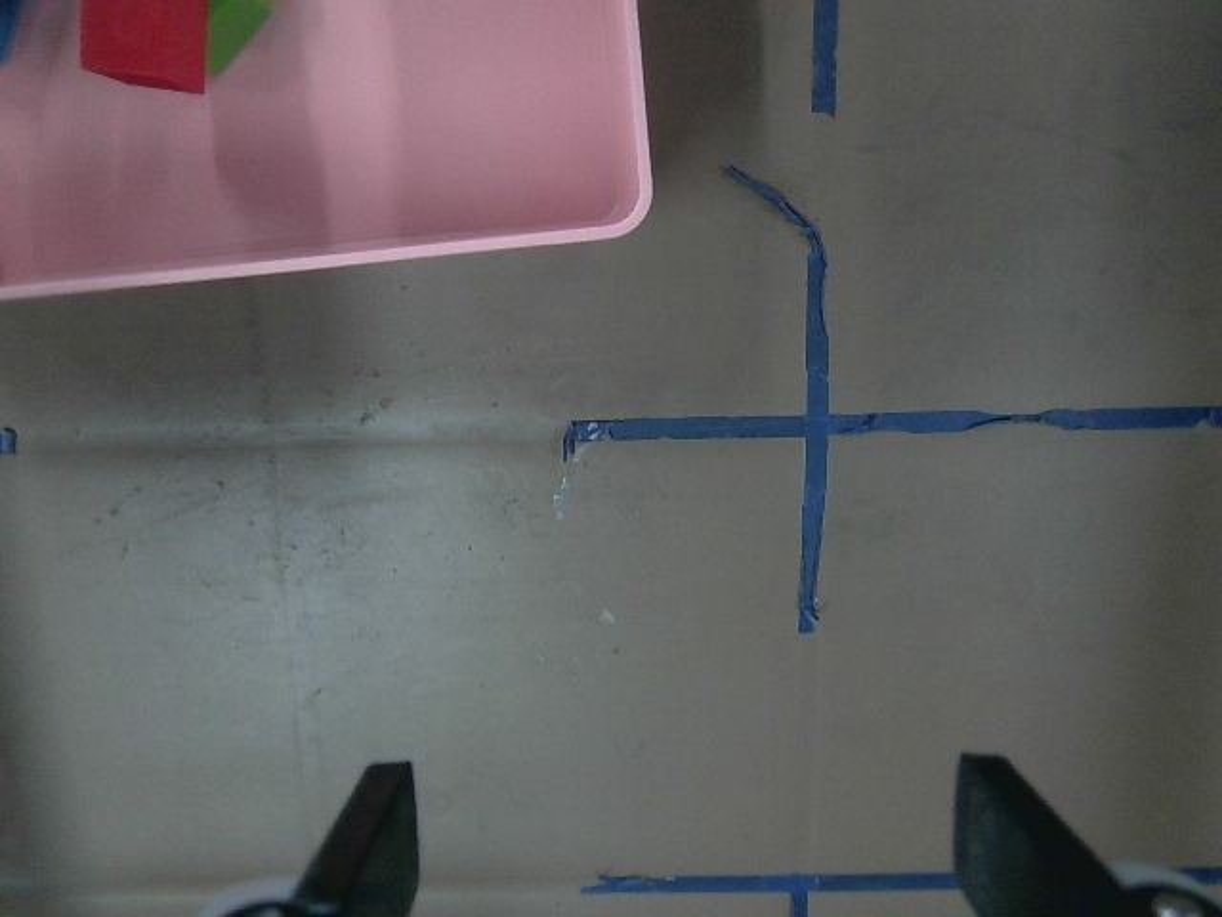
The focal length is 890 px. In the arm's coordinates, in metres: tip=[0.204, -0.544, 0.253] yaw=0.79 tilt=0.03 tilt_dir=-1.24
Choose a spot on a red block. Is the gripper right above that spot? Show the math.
Red block: at (142, 42)
Where the gripper would land: (648, 506)
Offset right in the picture: about -0.177 m
Offset up in the picture: about 0.187 m
Picture right, in the arm's axes = (cos(yaw), sin(yaw)) = (cos(0.79), sin(0.79)) = (0.704, 0.710)
Picture up, in the arm's axes = (-sin(yaw), cos(yaw)) = (-0.710, 0.704)
Move = offset right * picture right + offset up * picture up = -0.177 * (0.704, 0.710) + 0.187 * (-0.710, 0.704) = (-0.257, 0.006) m
New position = tip + move = (0.204, -0.544) + (-0.257, 0.006) = (-0.053, -0.538) m
Distance to move = sqrt((-0.257)^2 + 0.006^2) = 0.257 m
Lined up (within 0.02 m)? 0.257 >= 0.02, so no
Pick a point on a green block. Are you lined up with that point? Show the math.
Green block: at (231, 33)
Where the gripper would land: (648, 506)
Offset right in the picture: about -0.165 m
Offset up in the picture: about 0.205 m
Picture right, in the arm's axes = (cos(yaw), sin(yaw)) = (cos(0.79), sin(0.79)) = (0.704, 0.710)
Picture up, in the arm's axes = (-sin(yaw), cos(yaw)) = (-0.710, 0.704)
Move = offset right * picture right + offset up * picture up = -0.165 * (0.704, 0.710) + 0.205 * (-0.710, 0.704) = (-0.262, 0.027) m
New position = tip + move = (0.204, -0.544) + (-0.262, 0.027) = (-0.058, -0.517) m
Distance to move = sqrt((-0.262)^2 + 0.027^2) = 0.263 m
Lined up (within 0.02 m)? 0.263 >= 0.02, so no
